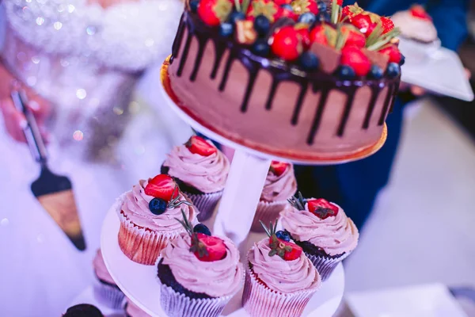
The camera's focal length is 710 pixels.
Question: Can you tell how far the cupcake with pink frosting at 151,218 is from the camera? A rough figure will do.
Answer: 26 inches

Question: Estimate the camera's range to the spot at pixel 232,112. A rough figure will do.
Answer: 23 inches

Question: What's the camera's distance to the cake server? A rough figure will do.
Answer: 35 inches

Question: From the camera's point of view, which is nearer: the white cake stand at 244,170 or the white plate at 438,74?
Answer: the white cake stand

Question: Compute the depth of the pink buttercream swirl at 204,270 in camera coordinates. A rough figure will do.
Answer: 24 inches

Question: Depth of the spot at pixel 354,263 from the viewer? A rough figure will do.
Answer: 55 inches

